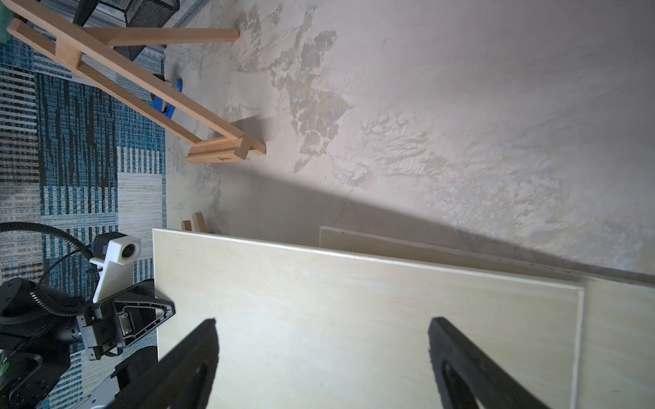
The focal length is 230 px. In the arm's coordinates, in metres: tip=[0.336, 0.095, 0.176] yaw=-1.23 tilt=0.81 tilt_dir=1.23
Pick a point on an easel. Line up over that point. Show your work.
Easel: pixel (92, 41)
Going straight down, the gripper lands at: (415, 273)
Error right in the picture: about -0.282 m
Error up in the picture: about 0.208 m
Picture right, in the arm's axes = (cos(yaw), sin(yaw)) = (cos(-1.23), sin(-1.23)) = (0.334, -0.942)
Picture up, in the arm's axes = (-sin(yaw), cos(yaw)) = (0.942, 0.334)
Move = error right * picture right + error up * picture up = -0.282 * (0.334, -0.942) + 0.208 * (0.942, 0.334) = (0.102, 0.335) m
Target = tip + move = (0.336, 0.095) + (0.102, 0.335) = (0.438, 0.430) m
Length of the move = sqrt(0.102^2 + 0.335^2) = 0.350 m
Already lined up (within 0.02 m)? 0.350 >= 0.02, so no
